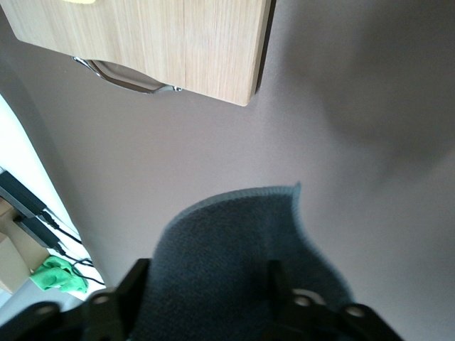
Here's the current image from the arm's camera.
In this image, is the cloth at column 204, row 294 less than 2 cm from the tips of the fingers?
no
